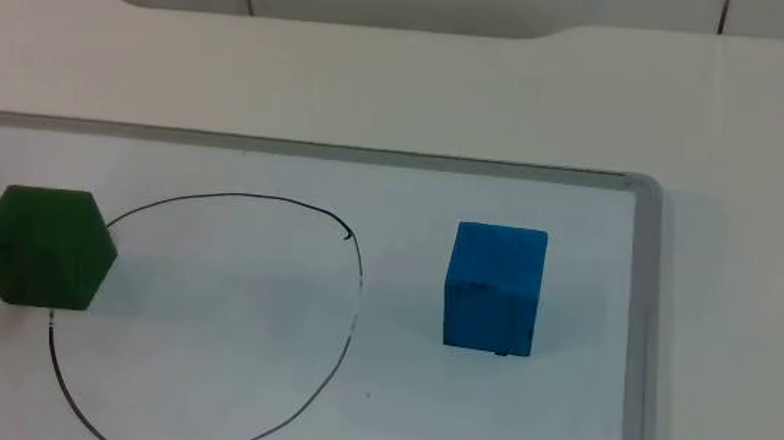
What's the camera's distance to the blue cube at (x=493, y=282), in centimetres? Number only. 45.7
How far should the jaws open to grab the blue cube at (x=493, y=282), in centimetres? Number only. 4.9
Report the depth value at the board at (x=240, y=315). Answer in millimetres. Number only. 513
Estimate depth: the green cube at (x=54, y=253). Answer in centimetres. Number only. 47.9
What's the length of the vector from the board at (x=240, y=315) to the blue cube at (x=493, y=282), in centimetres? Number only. 15.6
